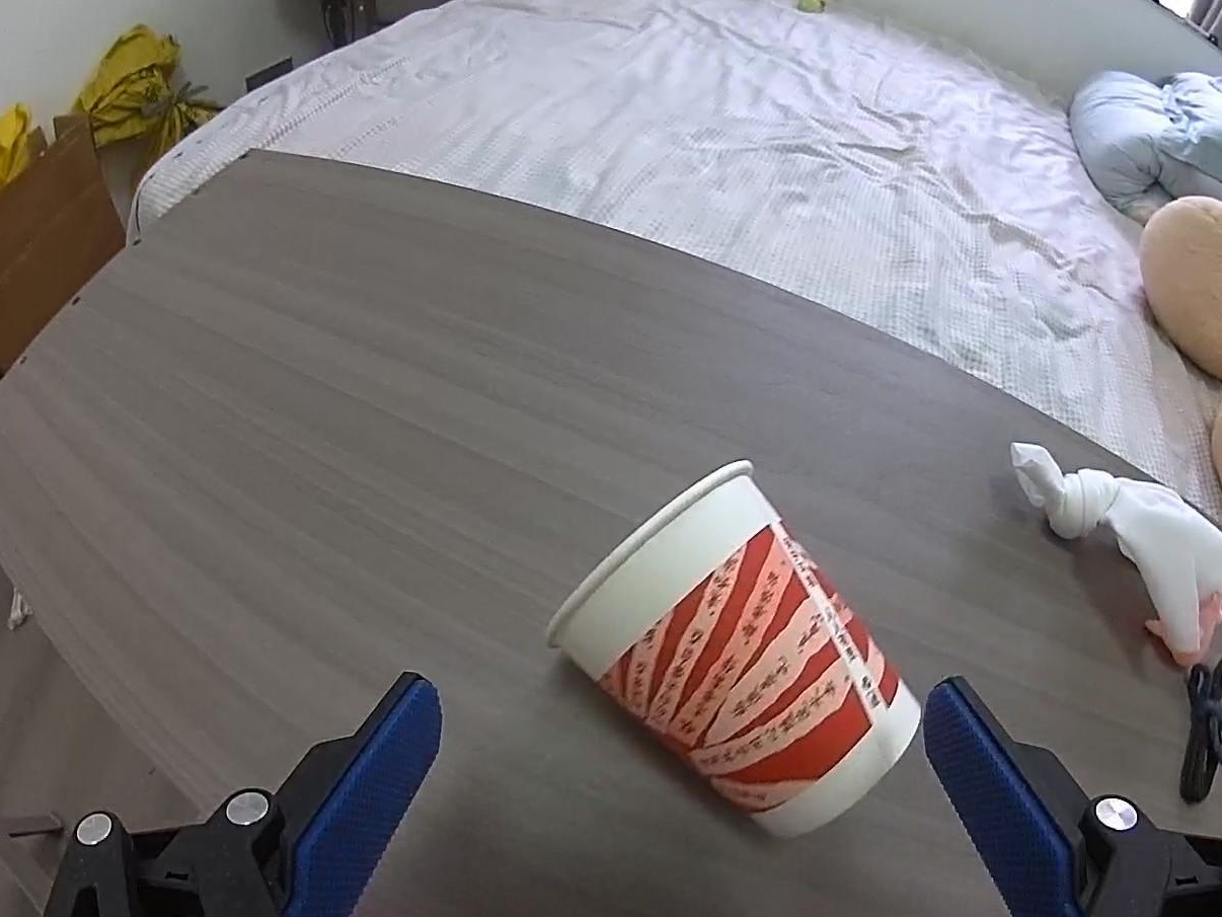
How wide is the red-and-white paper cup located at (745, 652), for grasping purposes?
6 cm.
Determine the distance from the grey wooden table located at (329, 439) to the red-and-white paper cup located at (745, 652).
18 cm.
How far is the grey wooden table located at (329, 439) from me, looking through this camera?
21 cm.
